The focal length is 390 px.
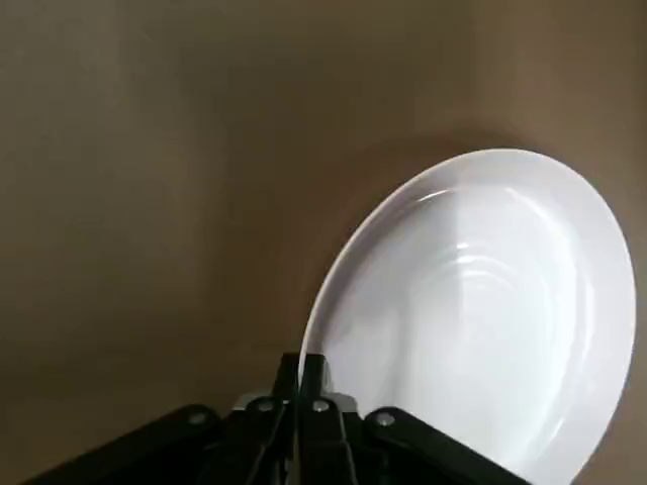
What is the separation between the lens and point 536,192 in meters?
0.183

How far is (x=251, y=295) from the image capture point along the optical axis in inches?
6.04

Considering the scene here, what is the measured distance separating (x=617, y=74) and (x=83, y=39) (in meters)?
0.253

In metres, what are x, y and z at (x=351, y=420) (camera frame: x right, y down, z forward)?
(0.007, 0.046, 0.105)

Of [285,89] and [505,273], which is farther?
[505,273]

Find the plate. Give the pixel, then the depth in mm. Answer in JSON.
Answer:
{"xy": [485, 313], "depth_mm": 192}

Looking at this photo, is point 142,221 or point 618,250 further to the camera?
point 618,250

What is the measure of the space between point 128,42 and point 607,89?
9.15 inches

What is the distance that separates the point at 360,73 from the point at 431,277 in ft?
0.305

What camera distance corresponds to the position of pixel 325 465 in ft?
0.255

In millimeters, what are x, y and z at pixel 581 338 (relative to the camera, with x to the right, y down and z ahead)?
(139, 49, 210)

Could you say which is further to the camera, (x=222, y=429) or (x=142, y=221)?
(x=142, y=221)

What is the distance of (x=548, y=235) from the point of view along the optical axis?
0.196 m

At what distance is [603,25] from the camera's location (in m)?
0.204

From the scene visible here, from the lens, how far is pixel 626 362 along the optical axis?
0.668 feet

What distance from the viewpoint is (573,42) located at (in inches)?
7.80

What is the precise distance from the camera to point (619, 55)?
210mm

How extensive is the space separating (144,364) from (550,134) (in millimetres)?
215
